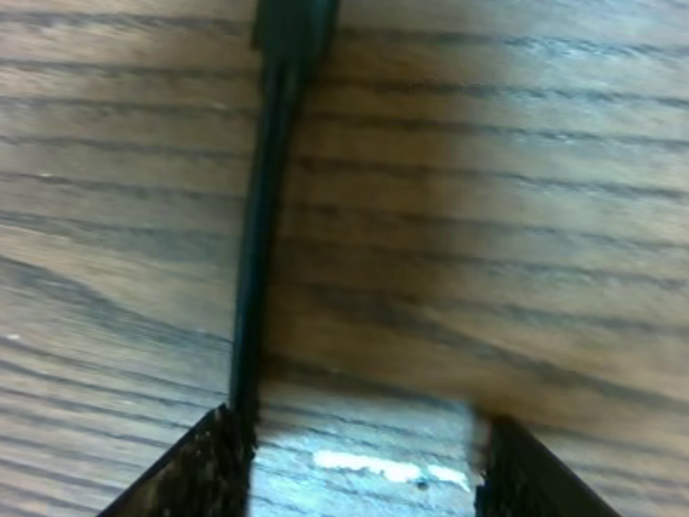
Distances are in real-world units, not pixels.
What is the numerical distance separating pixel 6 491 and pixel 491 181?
0.363 ft

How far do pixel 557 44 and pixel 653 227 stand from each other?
0.033 metres

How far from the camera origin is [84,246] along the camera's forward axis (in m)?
0.100

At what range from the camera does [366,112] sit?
0.290 feet

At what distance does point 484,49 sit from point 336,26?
23mm

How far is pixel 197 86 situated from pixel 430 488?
8.2 cm

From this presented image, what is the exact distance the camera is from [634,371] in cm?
9.5

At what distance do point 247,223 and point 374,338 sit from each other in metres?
0.029

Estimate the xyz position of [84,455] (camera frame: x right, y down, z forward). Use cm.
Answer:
(-5.0, 3.7, 11.2)

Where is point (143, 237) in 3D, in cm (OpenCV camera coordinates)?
(-3.4, -0.4, 9.8)

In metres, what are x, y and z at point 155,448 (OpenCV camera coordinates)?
(-0.035, 0.036, 0.110)

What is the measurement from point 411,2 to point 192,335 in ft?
0.219

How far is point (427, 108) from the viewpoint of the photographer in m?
0.087

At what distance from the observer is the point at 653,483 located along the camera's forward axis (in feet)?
0.330

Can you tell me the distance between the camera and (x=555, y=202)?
3.51 inches

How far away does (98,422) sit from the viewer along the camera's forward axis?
10.9 centimetres

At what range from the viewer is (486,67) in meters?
0.085

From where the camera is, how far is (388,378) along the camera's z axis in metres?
0.101
